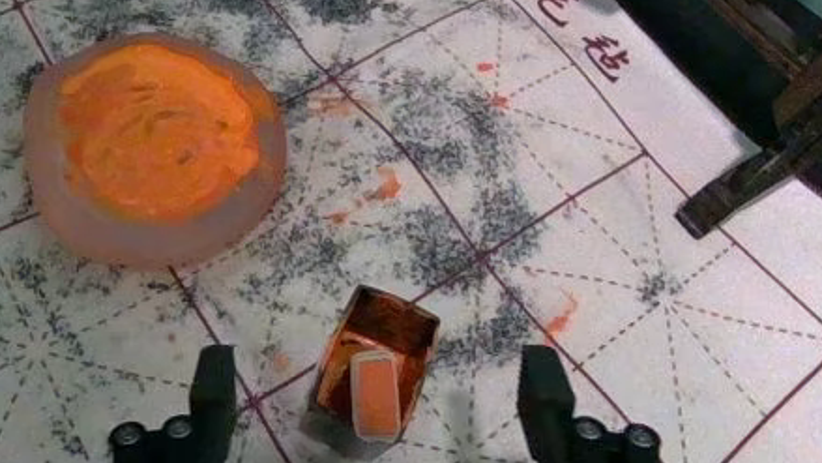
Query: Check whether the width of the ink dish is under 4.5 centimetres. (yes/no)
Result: No
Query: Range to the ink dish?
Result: 24.8 centimetres
